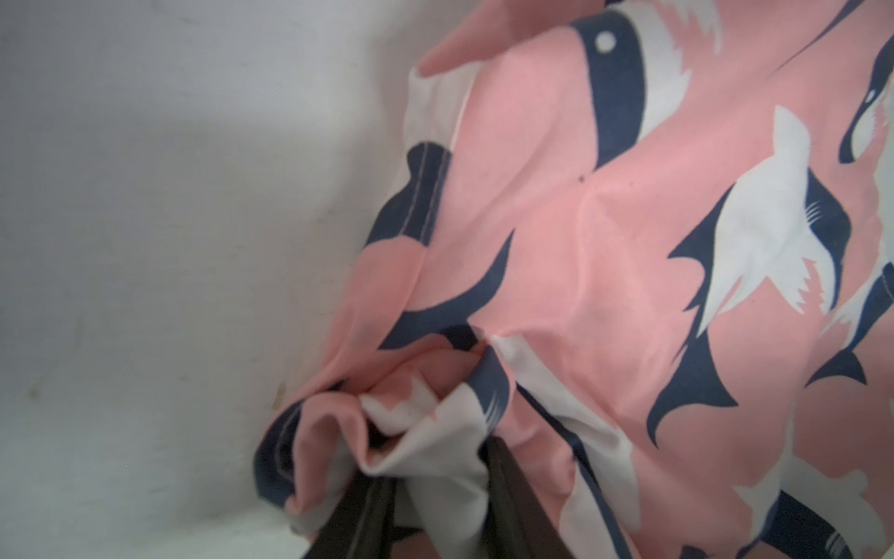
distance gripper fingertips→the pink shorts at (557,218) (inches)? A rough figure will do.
3in
